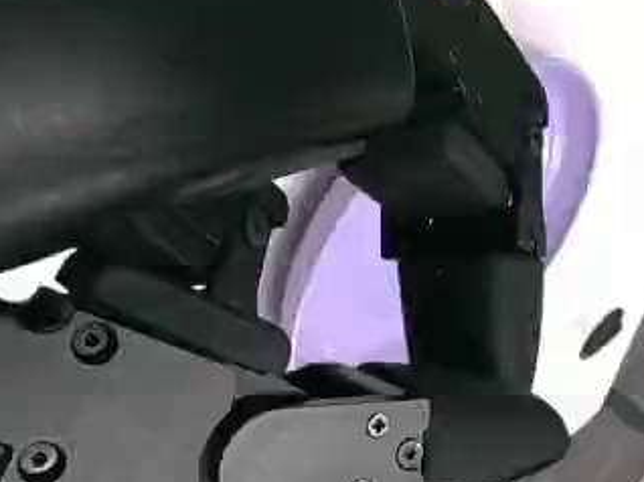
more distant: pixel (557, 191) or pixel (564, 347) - Pixel (564, 347)
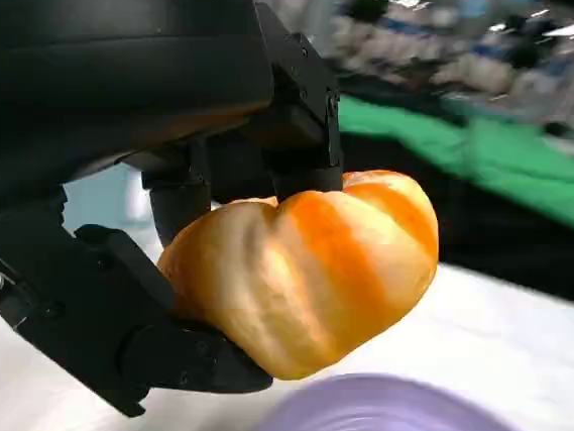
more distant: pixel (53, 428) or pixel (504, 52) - Pixel (504, 52)
